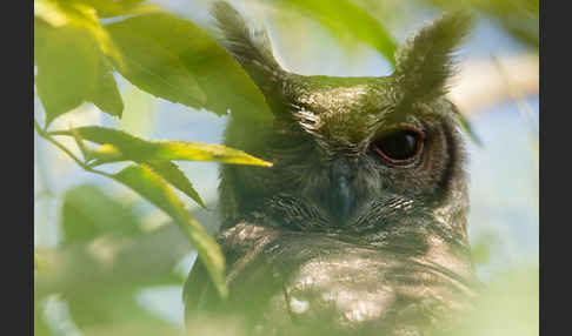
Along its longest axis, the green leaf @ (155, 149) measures 10.0 cm.
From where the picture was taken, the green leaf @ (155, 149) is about 40.5 cm away.
